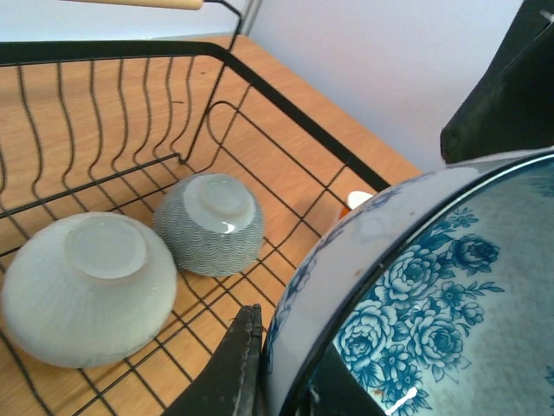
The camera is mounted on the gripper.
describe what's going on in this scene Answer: a black gripper is holding a piece of crockery with a blue floral pattern up close to the camera. behind it, a dark wire rack sits on a wooden surface with a plain white bowl and a smaller patterned one turned over inside. there's a pale wall in the background.
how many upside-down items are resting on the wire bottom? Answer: two
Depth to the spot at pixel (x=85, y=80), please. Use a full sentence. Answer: The spot at pixel (x=85, y=80) sits 46.6 centimeters from the camera.
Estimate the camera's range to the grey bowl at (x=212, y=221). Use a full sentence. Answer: Along the camera's viewing axis, the grey bowl at (x=212, y=221) is 31.2 centimeters out.
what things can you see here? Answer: wire dish rack, bowls, floral dish, black gripper, wooden surface
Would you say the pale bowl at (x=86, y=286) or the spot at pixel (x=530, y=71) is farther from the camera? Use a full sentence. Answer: Looking at the pale bowl at (x=86, y=286) and the spot at pixel (x=530, y=71), the one further back is the pale bowl at (x=86, y=286).
